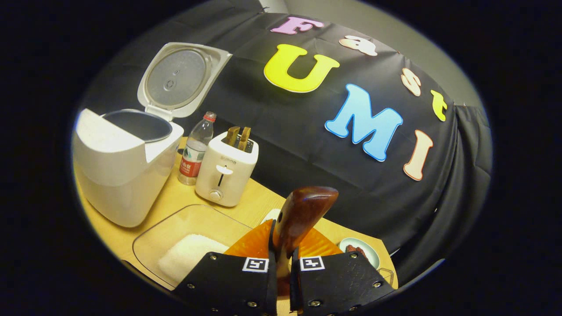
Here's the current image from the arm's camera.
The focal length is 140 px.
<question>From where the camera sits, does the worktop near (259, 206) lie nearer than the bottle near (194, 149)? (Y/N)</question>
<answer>N</answer>
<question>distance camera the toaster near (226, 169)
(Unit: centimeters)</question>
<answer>28.8</answer>
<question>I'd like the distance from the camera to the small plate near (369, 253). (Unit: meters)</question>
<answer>0.318</answer>
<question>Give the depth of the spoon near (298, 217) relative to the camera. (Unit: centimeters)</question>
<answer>7.3</answer>
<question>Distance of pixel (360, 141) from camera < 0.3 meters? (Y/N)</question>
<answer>N</answer>
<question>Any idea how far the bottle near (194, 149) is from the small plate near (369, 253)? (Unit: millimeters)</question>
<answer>649</answer>
